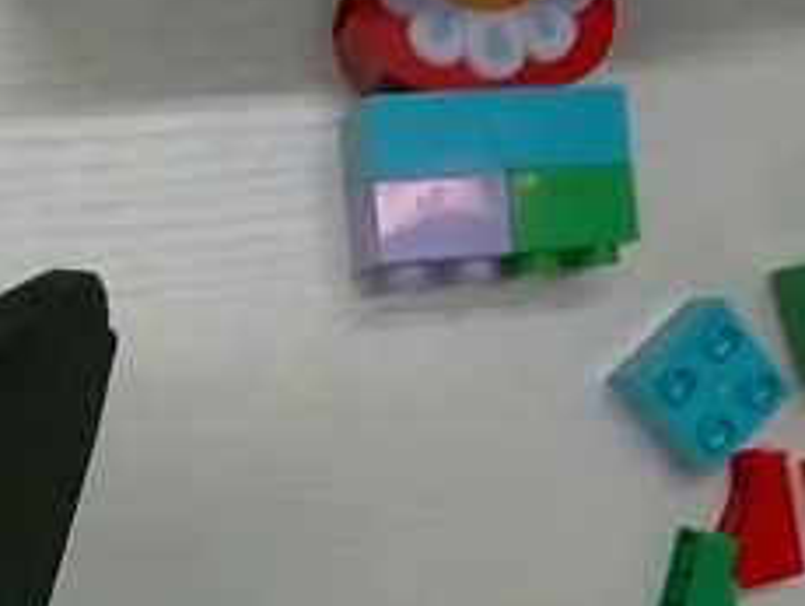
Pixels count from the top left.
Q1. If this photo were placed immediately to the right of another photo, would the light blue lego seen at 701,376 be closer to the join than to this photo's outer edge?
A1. no

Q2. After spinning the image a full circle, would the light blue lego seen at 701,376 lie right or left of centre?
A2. right

